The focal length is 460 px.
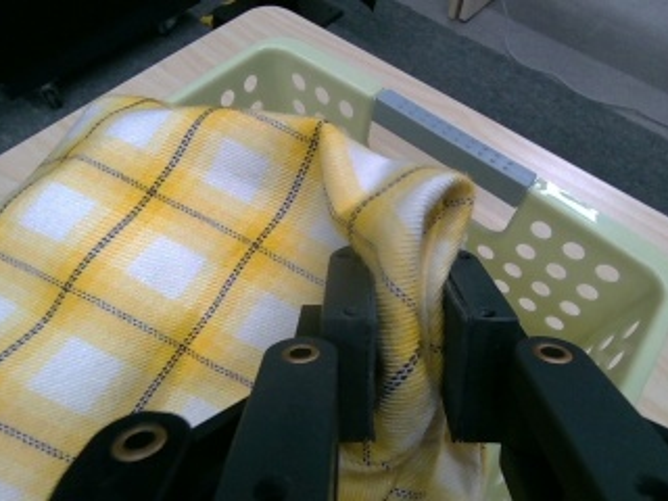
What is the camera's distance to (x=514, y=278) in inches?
8.24

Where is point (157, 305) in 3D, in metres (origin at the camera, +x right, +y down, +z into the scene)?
(-0.034, 0.011, 0.089)

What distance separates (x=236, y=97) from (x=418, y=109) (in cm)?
8.8

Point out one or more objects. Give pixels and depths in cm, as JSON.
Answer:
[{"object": "cloth", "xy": [406, 345], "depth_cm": 8.0}, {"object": "basket", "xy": [581, 259], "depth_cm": 17.7}]

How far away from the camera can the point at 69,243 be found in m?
0.088

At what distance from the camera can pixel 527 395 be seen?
0.063 m

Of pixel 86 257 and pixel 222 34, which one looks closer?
pixel 86 257

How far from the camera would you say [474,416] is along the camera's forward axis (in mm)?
74

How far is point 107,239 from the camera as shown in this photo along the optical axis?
9.0 centimetres

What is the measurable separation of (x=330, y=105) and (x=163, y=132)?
0.134 metres

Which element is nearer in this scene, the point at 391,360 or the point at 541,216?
the point at 391,360

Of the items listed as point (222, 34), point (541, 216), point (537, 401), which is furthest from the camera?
point (222, 34)

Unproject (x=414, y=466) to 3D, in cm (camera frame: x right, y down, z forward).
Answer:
(1.5, 4.0, 8.4)

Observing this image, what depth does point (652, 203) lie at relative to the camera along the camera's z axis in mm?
1154

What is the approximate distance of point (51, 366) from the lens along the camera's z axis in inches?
3.21

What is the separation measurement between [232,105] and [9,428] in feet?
0.580

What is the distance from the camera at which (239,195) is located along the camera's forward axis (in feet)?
0.321

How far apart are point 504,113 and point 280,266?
1.382 metres
